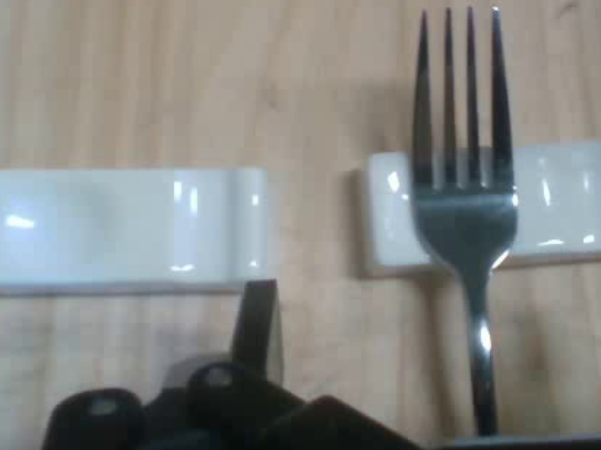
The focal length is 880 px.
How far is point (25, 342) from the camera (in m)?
0.239
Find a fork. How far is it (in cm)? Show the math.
Pixel: (465, 219)
Edge pixels: (416, 223), (517, 220)
Size in the image = sqrt((517 - 416)^2 + (223 - 220)^2) = 101 px
Actual size ≈ 2.6 cm
Distance = focal length * actual size / size in the image = 880 * 2.6 / 101 = 22.7 cm
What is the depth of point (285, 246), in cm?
24.7
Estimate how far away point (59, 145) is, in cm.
25.2
